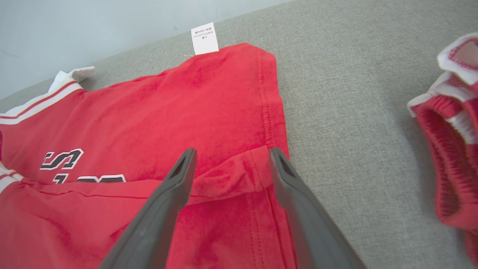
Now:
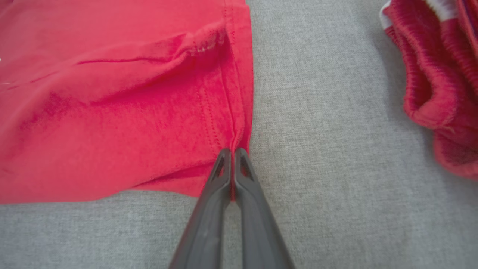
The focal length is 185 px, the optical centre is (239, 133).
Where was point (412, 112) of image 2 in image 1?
[443, 217]
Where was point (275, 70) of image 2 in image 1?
[315, 166]
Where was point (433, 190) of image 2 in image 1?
out of view
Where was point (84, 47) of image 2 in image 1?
[152, 144]
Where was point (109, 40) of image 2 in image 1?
[171, 138]
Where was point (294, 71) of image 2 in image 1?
[332, 167]
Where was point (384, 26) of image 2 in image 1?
[412, 115]
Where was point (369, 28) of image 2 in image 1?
[398, 115]
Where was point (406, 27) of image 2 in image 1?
[434, 135]
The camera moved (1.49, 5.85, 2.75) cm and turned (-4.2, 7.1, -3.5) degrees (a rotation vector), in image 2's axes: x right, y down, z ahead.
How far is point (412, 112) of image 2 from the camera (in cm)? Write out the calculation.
Same point in image 1: (443, 217)
Lens distortion: too large to triangulate
Depth by eye ≈ 8.9 cm
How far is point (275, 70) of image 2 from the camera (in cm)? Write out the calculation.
Same point in image 1: (315, 166)
Lens distortion: small
Corrected for the turn = (315, 166) rotated by (4.2, -7.1, 3.5) degrees = (287, 155)
Parallax in y = 155 − 70 = 85 px
Pixels from centre = 155 − 133 = 22 px
Depth = (focal length × move down − pixels from centre × move ahead) / parallax = (185 × 5.85 − 22 × 2.75) / 85 = (1082.25 − 60.5) / 85 = 1021.75 / 85 = 12.0 cm
